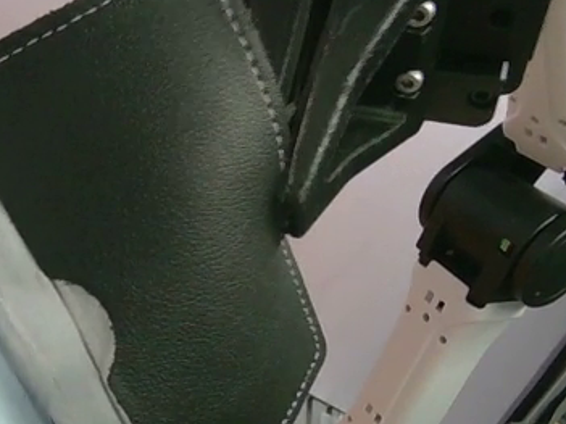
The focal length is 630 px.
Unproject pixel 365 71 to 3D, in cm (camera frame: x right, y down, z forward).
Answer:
(1.7, -3.1, 14.3)

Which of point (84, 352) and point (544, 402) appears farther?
point (544, 402)

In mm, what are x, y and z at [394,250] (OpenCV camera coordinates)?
(136, 49, 819)

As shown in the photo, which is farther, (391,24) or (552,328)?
(552,328)

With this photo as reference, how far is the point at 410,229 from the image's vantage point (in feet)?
2.659

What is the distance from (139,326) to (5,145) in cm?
3.8

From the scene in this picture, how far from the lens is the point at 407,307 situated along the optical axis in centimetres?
46.4

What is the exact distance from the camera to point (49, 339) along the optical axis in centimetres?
9.8

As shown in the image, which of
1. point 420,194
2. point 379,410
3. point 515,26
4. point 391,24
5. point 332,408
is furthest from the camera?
point 332,408

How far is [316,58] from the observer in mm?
143

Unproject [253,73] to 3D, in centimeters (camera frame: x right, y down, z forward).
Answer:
(-0.6, -2.6, 12.2)

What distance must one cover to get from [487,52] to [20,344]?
15.3 cm

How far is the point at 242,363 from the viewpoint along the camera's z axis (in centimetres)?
12.3

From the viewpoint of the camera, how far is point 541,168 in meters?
0.427

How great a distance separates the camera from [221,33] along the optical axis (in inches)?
4.57

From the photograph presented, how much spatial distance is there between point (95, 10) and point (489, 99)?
12.6cm

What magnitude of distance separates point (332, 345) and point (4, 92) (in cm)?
79.7

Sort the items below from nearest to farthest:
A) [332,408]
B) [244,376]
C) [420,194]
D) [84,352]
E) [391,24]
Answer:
[84,352] < [244,376] < [391,24] < [420,194] < [332,408]

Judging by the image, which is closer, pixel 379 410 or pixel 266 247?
pixel 266 247

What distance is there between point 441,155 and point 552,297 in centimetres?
38.3

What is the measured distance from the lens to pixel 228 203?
119mm

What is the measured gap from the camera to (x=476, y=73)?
18.9 centimetres

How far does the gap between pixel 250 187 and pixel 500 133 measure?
0.344 metres
